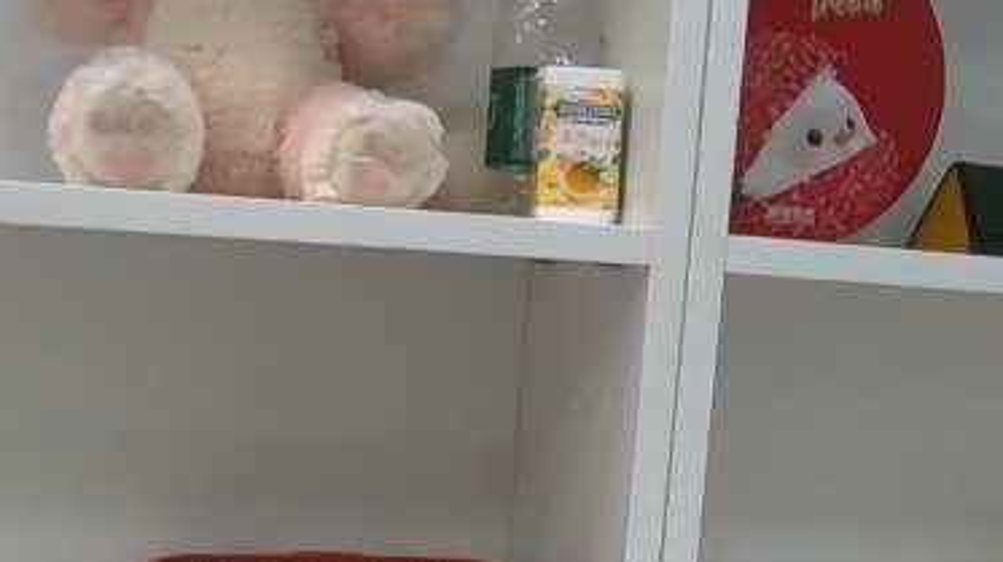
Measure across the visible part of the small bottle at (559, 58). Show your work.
Physical size ≈ 5.4 cm
Endpoints: (496, 50), (595, 63)
Size in pixels = √((595 − 496)² + (63 − 50)²) = 100 px
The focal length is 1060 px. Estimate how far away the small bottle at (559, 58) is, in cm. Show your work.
Depth = focal length × physical size ÷ size in pixels = 1060 × 5.4 ÷ 100 = 57.2 cm
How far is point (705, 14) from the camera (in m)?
0.489
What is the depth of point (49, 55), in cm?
66.0
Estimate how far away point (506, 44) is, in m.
0.578
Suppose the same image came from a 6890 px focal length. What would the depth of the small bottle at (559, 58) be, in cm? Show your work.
Depth = focal length × physical size ÷ size in pixels = 6890 × 5.4 ÷ 100 = 372.1 cm
